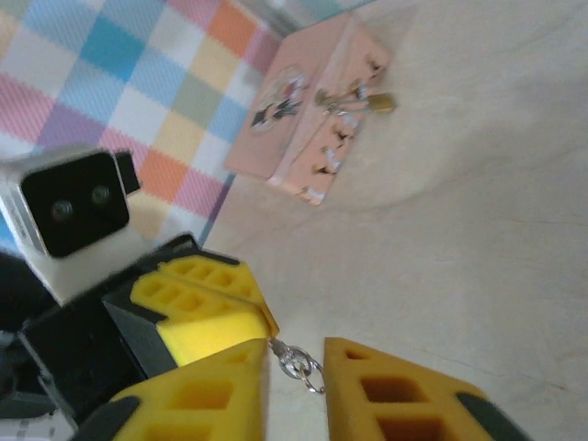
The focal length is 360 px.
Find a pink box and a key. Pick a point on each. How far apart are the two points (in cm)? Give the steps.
Pink box: pixel (308, 119), depth ≈ 44.8 cm
Key: pixel (278, 348), depth ≈ 13.8 cm
Offset across the image ≈ 17.7 cm
Depth offset = 44.8 - 13.8 = 31.0 cm
Straight-line distance = sqrt(offset across the image^2 + depth offset^2) = sqrt(17.7^2 + 31.0^2) = 35.7 cm
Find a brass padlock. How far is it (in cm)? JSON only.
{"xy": [378, 103], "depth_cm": 45.3}
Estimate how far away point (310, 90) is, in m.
0.454
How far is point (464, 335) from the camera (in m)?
0.284
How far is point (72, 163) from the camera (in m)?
0.152
